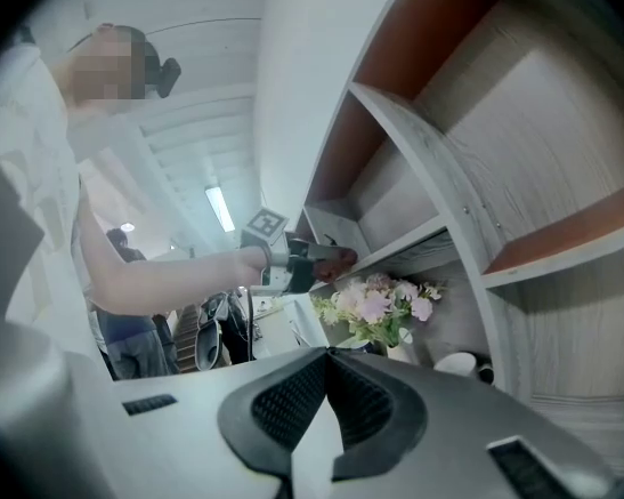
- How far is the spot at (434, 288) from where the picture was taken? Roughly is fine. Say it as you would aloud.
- twenty-eight centimetres
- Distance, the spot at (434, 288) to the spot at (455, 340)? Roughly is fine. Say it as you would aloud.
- twelve centimetres
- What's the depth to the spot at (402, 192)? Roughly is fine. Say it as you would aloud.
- thirty-one centimetres
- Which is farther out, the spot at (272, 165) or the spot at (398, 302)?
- the spot at (272, 165)
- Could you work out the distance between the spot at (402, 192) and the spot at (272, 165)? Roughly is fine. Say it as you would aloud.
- one hundred twenty-four centimetres
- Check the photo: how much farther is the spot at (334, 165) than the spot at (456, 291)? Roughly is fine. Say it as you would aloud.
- ten centimetres
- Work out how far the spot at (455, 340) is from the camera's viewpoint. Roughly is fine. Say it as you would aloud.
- twenty-five centimetres
